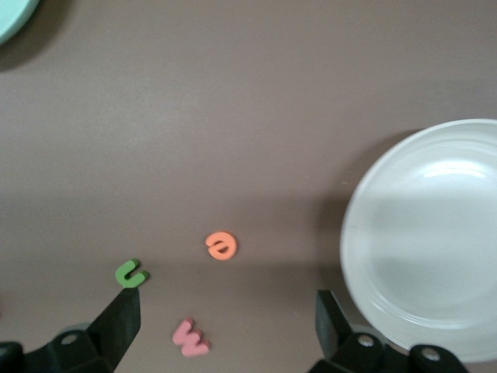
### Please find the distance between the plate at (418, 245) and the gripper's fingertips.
184 millimeters

